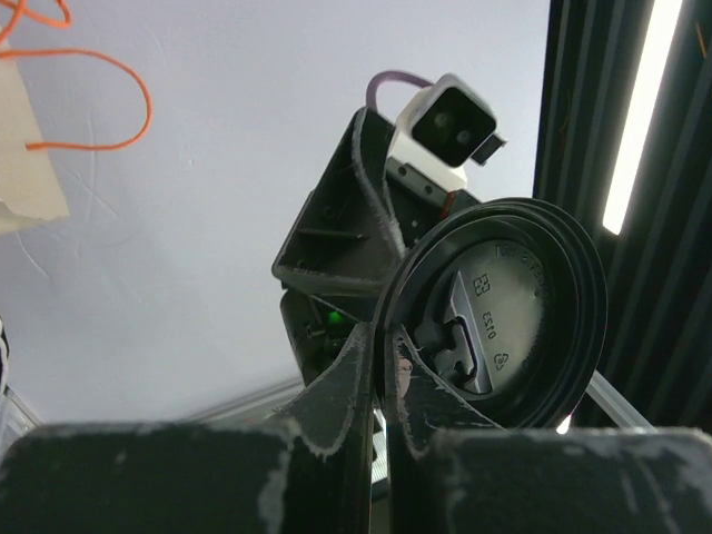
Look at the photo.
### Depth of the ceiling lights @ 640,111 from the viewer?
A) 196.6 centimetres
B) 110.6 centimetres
A

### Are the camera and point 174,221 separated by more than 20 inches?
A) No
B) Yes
B

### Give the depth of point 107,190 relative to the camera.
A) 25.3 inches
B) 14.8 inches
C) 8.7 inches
A

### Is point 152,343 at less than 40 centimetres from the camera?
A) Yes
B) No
B

